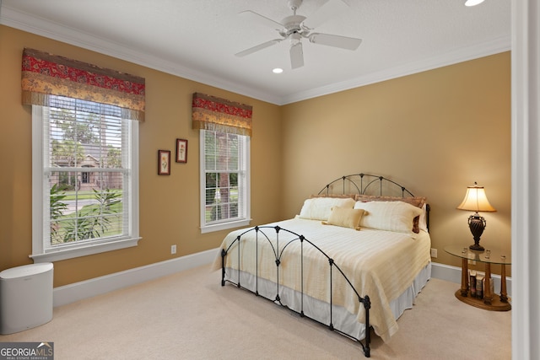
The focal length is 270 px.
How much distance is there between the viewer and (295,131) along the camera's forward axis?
5.34m

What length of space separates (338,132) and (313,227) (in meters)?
1.91

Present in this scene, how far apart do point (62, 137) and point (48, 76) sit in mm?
627

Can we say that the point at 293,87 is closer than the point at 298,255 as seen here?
No

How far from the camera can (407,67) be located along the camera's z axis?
12.7 ft

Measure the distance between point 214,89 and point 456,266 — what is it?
427 centimetres

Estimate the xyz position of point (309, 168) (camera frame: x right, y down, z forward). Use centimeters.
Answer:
(74, -22, 514)

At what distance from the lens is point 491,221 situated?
3281 millimetres

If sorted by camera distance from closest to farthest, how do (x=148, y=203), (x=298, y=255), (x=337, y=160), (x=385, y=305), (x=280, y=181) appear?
(x=385, y=305) < (x=298, y=255) < (x=148, y=203) < (x=337, y=160) < (x=280, y=181)

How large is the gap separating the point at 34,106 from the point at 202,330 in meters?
2.75

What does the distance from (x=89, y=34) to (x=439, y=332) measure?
183 inches

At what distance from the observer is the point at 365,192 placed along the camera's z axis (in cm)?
437

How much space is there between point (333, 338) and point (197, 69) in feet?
12.5

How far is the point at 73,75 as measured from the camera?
2.95m

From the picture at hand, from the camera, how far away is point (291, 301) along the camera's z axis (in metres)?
2.72

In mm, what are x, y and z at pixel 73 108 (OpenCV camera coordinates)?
(-2154, -788, 2998)

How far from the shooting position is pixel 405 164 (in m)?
3.96

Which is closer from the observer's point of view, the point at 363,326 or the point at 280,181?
the point at 363,326

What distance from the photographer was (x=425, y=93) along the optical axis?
12.4 ft

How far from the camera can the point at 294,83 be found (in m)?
4.66

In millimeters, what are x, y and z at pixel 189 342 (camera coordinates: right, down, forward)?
(-679, 1372, 2301)

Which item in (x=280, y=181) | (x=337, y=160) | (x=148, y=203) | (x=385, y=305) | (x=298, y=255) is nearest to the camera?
(x=385, y=305)

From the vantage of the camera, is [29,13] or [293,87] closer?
[29,13]
